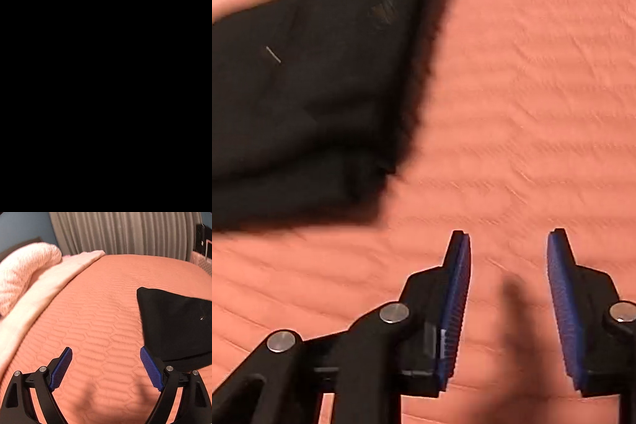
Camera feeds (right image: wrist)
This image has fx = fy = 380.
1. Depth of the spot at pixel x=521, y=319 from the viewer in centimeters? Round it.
Approximately 15cm
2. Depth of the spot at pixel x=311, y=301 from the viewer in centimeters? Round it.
Approximately 20cm
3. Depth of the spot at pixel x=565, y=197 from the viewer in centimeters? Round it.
Approximately 17cm
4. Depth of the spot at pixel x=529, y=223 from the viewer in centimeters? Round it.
Approximately 17cm
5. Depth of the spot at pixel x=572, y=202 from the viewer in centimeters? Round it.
Approximately 17cm
